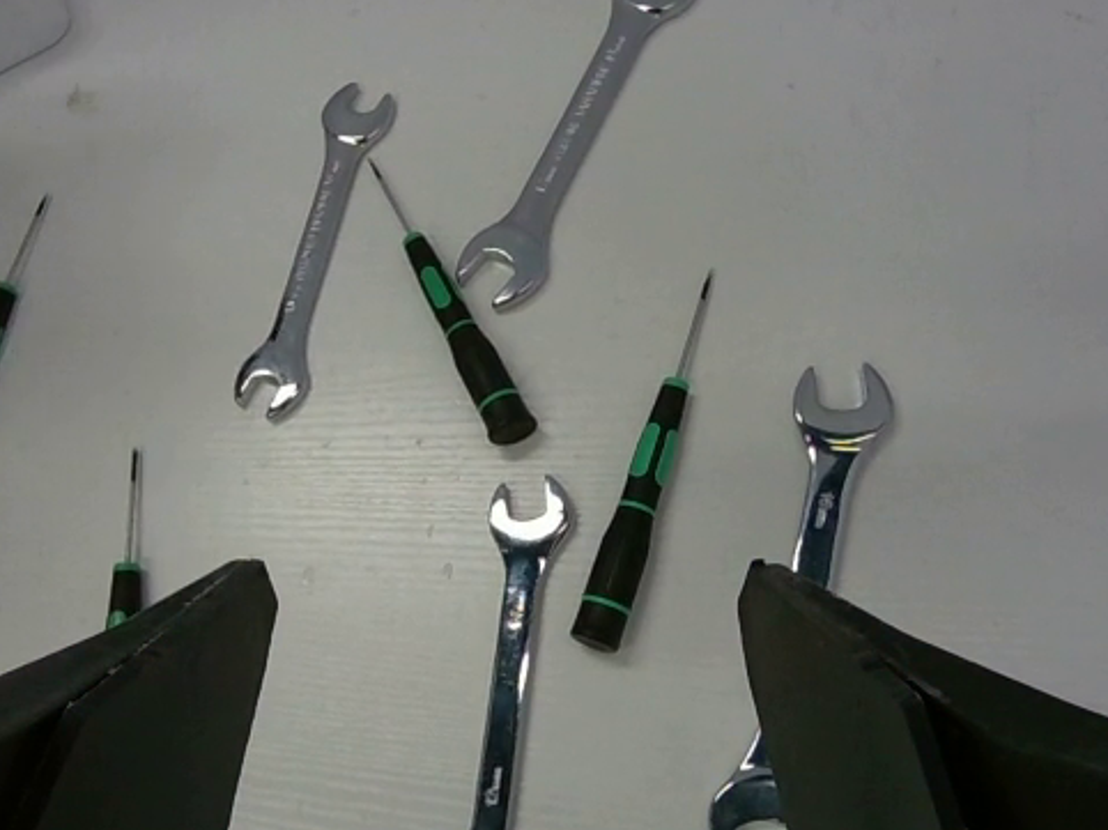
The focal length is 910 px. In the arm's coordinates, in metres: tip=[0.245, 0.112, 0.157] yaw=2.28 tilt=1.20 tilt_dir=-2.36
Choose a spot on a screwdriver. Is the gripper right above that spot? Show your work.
Screwdriver: pixel (640, 483)
Spot straight below the gripper: (601, 679)
Offset right in the image ≈ 0.017 m
Offset up in the image ≈ 0.062 m
Image right, in the arm's axes = (cos(yaw), sin(yaw)) = (cos(2.28), sin(2.28)) = (-0.651, 0.759)
Image up, in the arm's axes = (-sin(yaw), cos(yaw)) = (-0.759, -0.651)
Move = offset right × image right + offset up × image up = 0.017 × (-0.651, 0.759) + 0.062 × (-0.759, -0.651) = (-0.058, -0.027) m
Target = tip + move = (0.245, 0.112) + (-0.058, -0.027) = (0.187, 0.085) m
Length of the move = √((-0.058)² + (-0.027)²) = 0.064 m
Lined up (within 0.02 m)? 0.064 ≥ 0.02, so no
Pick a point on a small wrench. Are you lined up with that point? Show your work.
Small wrench: pixel (509, 702)
Spot straight below the gripper: (601, 679)
Offset right in the image ≈ -0.031 m
Offset up in the image ≈ -0.007 m
Image right, in the arm's axes = (cos(yaw), sin(yaw)) = (cos(2.28), sin(2.28)) = (-0.651, 0.759)
Image up, in the arm's axes = (-sin(yaw), cos(yaw)) = (-0.759, -0.651)
Move = offset right × image right + offset up × image up = -0.031 × (-0.651, 0.759) + (-0.007) × (-0.759, -0.651) = (0.025, -0.019) m
Target = tip + move = (0.245, 0.112) + (0.025, -0.019) = (0.270, 0.093) m
Length of the move = √(0.025² + (-0.019)²) = 0.031 m
Lined up (within 0.02 m)? 0.031 ≥ 0.02, so no
